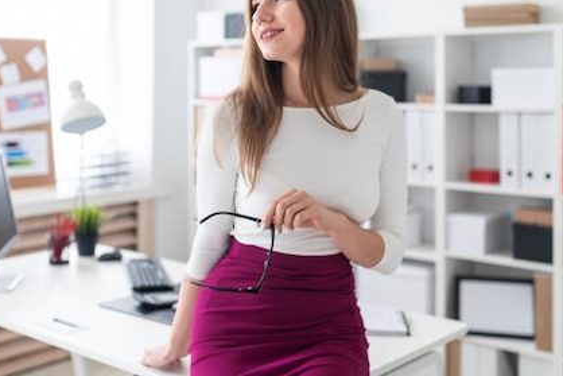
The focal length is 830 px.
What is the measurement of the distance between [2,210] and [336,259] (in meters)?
1.43

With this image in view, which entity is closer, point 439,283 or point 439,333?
point 439,333

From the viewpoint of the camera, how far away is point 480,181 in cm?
341

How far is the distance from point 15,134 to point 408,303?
6.45 ft

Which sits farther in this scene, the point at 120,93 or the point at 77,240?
the point at 120,93

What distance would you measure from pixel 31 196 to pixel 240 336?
2277 mm

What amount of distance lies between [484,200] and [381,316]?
4.87 ft

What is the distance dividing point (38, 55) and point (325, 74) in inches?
97.2

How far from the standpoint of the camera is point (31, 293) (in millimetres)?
2577

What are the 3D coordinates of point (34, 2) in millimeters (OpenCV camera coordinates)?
(-1212, -912, 4045)

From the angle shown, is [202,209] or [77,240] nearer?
[202,209]

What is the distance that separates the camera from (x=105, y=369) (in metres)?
3.87

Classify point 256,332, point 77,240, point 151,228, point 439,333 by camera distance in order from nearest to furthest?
point 256,332 → point 439,333 → point 77,240 → point 151,228

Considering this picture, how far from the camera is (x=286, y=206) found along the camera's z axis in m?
1.72

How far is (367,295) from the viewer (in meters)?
3.64

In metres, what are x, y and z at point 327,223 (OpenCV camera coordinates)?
(0.10, 0.07, 1.76)

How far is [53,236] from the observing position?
2959mm

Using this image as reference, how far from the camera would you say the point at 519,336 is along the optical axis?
3341 mm

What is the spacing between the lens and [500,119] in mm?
3285

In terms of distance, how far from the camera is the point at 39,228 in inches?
148

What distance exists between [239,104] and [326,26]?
264 millimetres

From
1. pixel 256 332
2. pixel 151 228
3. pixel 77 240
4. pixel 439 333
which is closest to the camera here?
pixel 256 332

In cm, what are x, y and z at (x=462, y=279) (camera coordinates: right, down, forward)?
(74, 38, 344)
